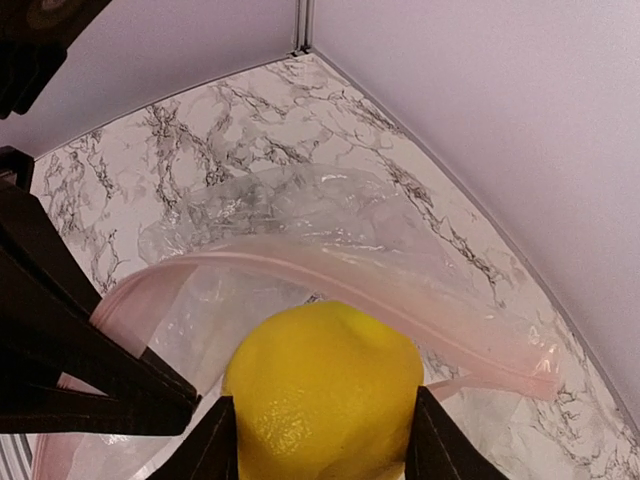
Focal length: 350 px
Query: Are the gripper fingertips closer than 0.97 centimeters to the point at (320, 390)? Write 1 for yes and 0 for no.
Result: 0
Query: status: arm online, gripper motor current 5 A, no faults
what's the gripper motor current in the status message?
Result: 5 A
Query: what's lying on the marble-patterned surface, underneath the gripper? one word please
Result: bag
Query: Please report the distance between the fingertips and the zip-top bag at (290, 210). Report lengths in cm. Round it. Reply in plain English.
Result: roughly 38 centimeters
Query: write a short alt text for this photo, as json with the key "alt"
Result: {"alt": "a rounded yellow object between black gripper fingers at the opening of a clear plastic bag on a marble-patterned surface"}
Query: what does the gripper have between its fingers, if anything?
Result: a rounded yellow object
